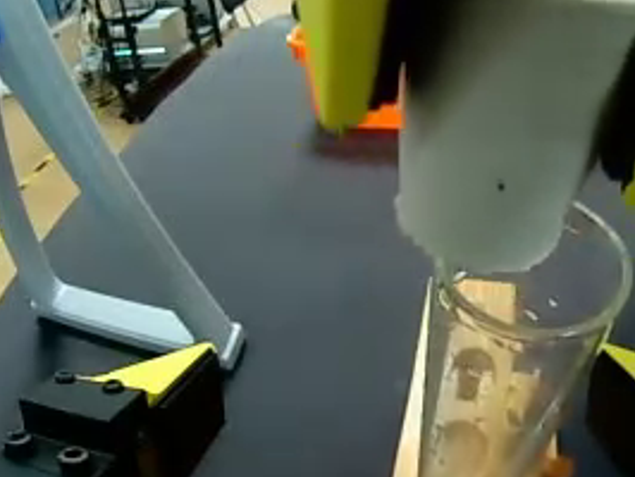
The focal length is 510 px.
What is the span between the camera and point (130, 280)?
1.147 ft

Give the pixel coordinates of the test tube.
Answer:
(500, 394)

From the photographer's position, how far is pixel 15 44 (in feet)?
0.545

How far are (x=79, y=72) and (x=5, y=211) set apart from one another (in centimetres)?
274.9

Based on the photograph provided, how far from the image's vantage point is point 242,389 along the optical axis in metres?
0.275

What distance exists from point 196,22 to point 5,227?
8.320ft

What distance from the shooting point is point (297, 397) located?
0.268 m

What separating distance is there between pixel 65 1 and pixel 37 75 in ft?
15.576

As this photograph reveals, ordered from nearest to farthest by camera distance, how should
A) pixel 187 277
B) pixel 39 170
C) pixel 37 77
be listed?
pixel 37 77, pixel 187 277, pixel 39 170

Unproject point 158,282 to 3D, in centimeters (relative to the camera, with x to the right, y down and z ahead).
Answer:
(-8.1, 2.4, 24.9)

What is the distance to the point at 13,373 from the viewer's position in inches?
11.77

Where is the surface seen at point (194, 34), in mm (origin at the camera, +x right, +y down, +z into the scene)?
(-679, -1043, 2467)

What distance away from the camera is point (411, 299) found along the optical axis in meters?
0.304

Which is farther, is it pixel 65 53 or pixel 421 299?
pixel 65 53

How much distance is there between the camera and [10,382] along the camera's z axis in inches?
11.55

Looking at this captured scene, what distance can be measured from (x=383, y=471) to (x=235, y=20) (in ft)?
9.718

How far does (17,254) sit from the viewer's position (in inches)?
11.37

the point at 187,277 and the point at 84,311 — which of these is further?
the point at 84,311
